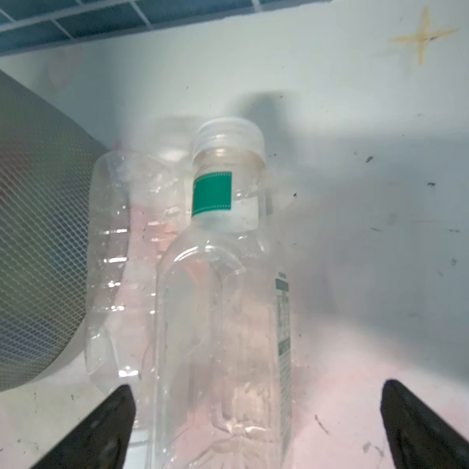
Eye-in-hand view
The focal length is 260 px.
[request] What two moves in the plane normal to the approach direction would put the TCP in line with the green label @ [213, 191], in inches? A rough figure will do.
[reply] left by 1in, then up by 2in
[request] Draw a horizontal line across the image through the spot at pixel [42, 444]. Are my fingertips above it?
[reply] yes
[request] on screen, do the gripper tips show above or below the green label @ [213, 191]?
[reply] below
